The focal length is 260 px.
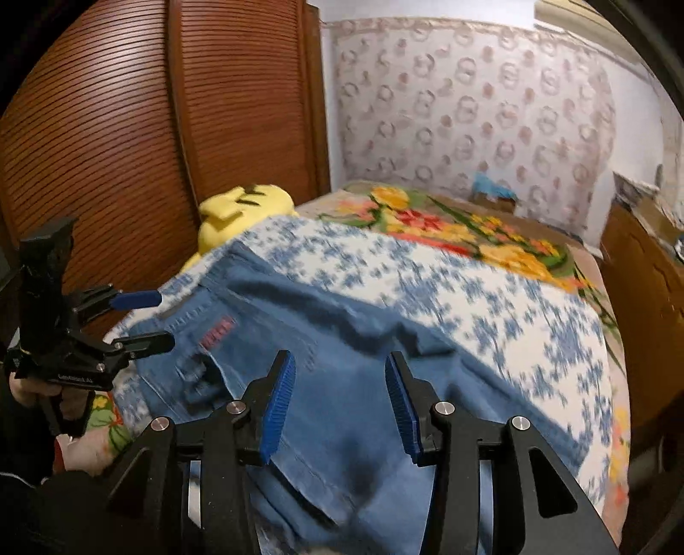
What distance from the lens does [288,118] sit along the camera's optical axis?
3.456 feet

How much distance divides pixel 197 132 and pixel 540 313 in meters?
1.053

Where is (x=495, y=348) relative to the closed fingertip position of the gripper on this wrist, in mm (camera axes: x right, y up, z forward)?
(177, -24, 131)

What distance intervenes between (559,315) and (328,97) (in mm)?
2299

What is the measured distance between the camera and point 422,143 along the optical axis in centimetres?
176.9

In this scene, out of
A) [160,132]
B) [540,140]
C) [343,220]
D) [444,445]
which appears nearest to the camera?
[444,445]

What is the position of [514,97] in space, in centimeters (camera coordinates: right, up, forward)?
(123.5, 136.7, 118.0)

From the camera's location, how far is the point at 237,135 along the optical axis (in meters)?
0.872

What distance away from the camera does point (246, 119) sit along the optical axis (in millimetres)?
875

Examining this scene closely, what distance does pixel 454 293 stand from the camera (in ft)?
1.064

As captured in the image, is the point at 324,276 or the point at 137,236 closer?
the point at 324,276

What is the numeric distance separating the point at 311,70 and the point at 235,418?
1499 millimetres

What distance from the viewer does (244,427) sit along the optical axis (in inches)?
2.82

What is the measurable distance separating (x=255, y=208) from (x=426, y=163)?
5.226 ft

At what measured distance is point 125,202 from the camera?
60.9 cm

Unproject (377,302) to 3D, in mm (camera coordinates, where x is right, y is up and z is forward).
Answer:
(47, -10, 313)

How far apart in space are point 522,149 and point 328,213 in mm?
1553

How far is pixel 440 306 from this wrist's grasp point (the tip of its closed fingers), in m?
0.218

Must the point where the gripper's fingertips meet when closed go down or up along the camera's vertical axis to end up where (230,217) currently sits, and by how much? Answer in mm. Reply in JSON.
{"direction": "up", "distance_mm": 259}

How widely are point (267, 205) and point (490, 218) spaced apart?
1074 millimetres

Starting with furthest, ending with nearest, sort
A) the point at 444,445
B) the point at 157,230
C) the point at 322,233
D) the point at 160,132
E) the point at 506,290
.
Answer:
the point at 157,230 > the point at 160,132 > the point at 322,233 > the point at 506,290 > the point at 444,445

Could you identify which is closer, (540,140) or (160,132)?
(160,132)

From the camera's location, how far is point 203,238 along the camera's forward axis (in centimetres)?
70.8

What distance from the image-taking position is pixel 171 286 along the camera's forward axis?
384mm

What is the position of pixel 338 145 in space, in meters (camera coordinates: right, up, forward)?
(0.020, 1.317, 2.139)

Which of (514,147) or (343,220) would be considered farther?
(514,147)

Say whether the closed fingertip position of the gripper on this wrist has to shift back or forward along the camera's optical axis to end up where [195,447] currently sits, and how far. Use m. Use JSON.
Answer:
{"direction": "back", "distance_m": 0.067}
